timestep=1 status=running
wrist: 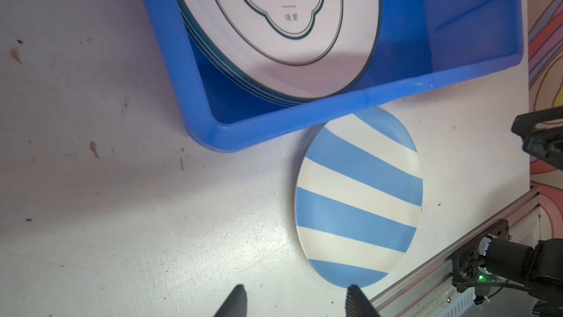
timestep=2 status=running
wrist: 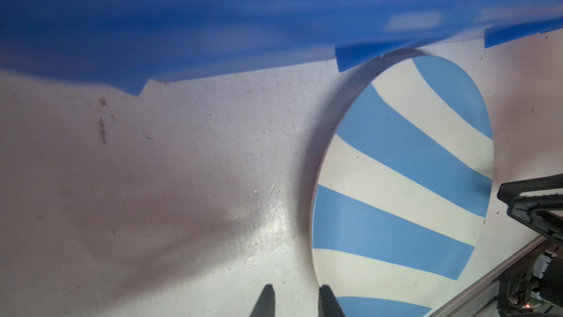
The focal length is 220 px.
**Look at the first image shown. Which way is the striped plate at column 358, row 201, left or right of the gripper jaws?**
right

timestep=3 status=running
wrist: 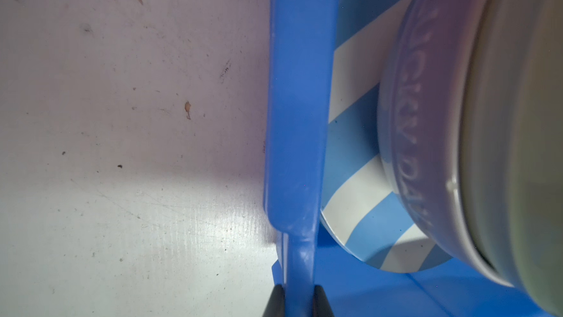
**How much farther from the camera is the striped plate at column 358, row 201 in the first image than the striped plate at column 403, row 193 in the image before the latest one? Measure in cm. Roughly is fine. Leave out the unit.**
10

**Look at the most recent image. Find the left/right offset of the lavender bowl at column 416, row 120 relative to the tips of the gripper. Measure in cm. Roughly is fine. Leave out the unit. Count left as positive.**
-4

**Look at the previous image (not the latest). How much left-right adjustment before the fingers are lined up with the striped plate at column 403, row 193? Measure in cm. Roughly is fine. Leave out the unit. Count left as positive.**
-8

